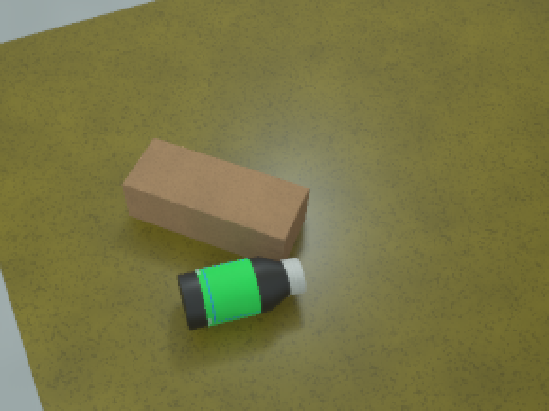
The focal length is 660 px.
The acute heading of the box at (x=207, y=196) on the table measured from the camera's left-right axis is 21°.
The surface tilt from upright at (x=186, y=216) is 1°.
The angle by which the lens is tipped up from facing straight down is 38°.
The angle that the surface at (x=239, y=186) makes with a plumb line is 90°.
